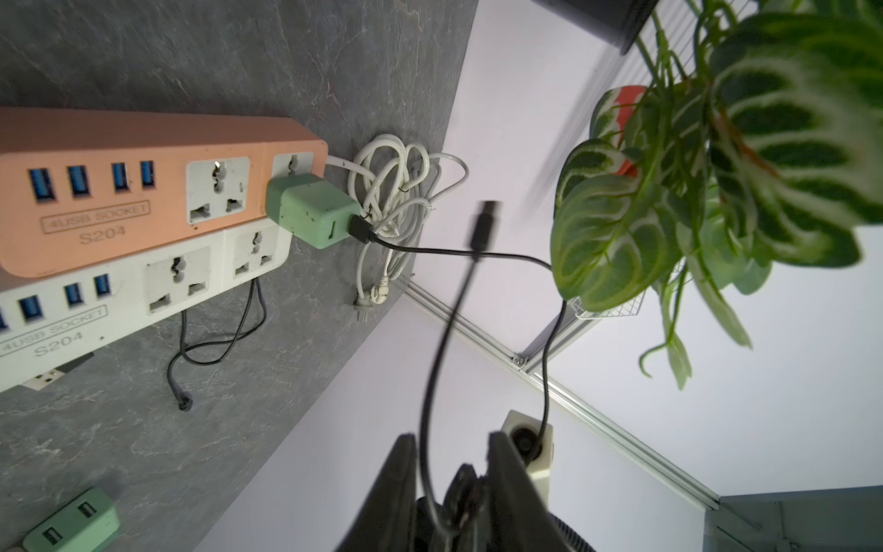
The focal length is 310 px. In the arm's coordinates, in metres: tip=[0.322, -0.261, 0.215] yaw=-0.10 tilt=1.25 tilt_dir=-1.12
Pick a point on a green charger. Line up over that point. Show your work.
Green charger: pixel (313, 210)
Spot straight below the gripper: left of the image
Offset right in the image ≈ 0.042 m
Offset up in the image ≈ -0.080 m
Image right, in the arm's axes = (cos(yaw), sin(yaw)) = (cos(-0.10), sin(-0.10)) = (0.995, -0.100)
Image up, in the arm's axes = (-sin(yaw), cos(yaw)) = (0.100, 0.995)
Move = offset right * image right + offset up * image up = 0.042 * (0.995, -0.100) + (-0.080) * (0.100, 0.995) = (0.034, -0.084) m
Goal = tip + move = (0.322, -0.261) + (0.034, -0.084) = (0.356, -0.345) m
Distance to move = sqrt(0.034^2 + (-0.084)^2) = 0.091 m
Lined up to begin with (within 0.02 m)? 0.091 >= 0.02, so no
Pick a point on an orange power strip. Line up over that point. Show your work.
Orange power strip: pixel (143, 192)
Spot straight below the gripper: left of the image
Offset right in the image ≈ 0.006 m
Offset up in the image ≈ -0.027 m
Image right, in the arm's axes = (cos(yaw), sin(yaw)) = (cos(-0.10), sin(-0.10)) = (0.995, -0.100)
Image up, in the arm's axes = (-sin(yaw), cos(yaw)) = (0.100, 0.995)
Move = offset right * image right + offset up * image up = 0.006 * (0.995, -0.100) + (-0.027) * (0.100, 0.995) = (0.003, -0.027) m
Goal = tip + move = (0.322, -0.261) + (0.003, -0.027) = (0.325, -0.288) m
Distance to move = sqrt(0.003^2 + (-0.027)^2) = 0.027 m
Lined up to begin with (within 0.02 m)? 0.027 >= 0.02, so no
